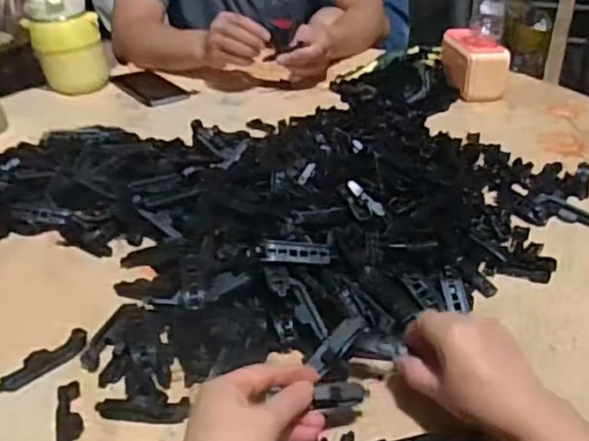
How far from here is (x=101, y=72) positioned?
1042 millimetres

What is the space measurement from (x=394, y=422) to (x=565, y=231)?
0.980 feet

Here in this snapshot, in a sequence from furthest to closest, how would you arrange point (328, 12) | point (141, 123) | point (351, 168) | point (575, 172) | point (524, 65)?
point (524, 65), point (328, 12), point (141, 123), point (575, 172), point (351, 168)

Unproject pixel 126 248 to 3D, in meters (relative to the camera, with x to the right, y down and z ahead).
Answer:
(-0.170, 0.031, 0.660)

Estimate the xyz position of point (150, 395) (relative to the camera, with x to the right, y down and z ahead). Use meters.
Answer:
(-0.105, 0.132, 0.462)

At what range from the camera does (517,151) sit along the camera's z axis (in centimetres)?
75.3

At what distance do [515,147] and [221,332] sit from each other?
475mm

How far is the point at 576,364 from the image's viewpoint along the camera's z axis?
1.494 feet

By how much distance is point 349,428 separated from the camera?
0.434 metres

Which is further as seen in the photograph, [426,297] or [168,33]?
[168,33]

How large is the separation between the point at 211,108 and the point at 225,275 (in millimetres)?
462

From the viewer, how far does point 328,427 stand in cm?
43.8

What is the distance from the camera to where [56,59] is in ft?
3.308

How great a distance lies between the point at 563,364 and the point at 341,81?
0.621 metres

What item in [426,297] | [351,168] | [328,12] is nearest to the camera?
[426,297]

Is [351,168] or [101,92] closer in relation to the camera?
[351,168]

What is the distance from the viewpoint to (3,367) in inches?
20.86

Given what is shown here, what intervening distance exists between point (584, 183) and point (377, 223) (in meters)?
0.274

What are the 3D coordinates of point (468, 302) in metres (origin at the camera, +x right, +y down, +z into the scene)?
(0.155, 0.073, 0.513)

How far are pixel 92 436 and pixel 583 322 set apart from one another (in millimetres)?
408

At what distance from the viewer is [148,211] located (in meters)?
0.657

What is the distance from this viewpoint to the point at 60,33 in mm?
992

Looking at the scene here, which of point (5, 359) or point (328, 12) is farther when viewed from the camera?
point (328, 12)
